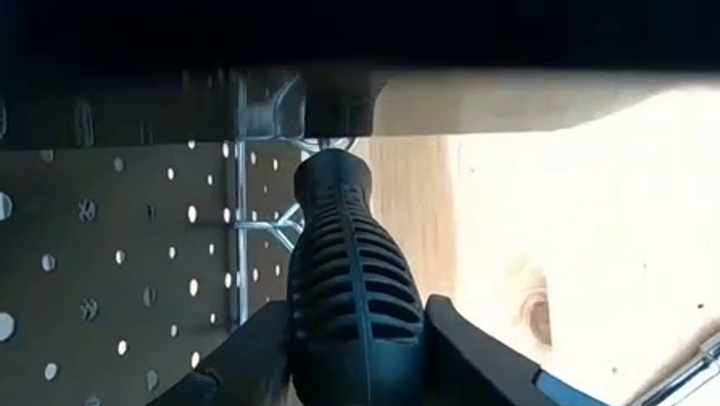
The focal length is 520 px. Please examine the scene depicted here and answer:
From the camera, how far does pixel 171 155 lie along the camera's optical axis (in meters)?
0.171

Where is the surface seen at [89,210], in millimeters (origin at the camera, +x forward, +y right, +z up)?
(133, -72, -2)

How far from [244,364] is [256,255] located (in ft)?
0.511

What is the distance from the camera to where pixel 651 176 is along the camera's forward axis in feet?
0.904

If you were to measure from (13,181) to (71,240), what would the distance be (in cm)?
2.2

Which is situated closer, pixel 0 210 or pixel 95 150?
pixel 0 210

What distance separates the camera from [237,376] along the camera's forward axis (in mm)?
68

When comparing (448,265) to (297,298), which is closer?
(297,298)

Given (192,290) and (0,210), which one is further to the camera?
(192,290)

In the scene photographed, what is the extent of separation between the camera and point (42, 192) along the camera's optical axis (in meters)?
0.118

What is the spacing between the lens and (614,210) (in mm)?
278

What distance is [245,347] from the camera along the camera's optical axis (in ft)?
0.258

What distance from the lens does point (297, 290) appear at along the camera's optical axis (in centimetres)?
9.8

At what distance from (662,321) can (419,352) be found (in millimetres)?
236

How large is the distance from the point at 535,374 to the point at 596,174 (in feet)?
0.761

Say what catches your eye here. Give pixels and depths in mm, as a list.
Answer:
- black ribbed handle [348,310]: 87 mm

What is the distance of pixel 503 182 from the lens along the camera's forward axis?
0.951ft

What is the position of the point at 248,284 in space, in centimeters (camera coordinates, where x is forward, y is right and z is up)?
(21.7, -4.8, -3.5)
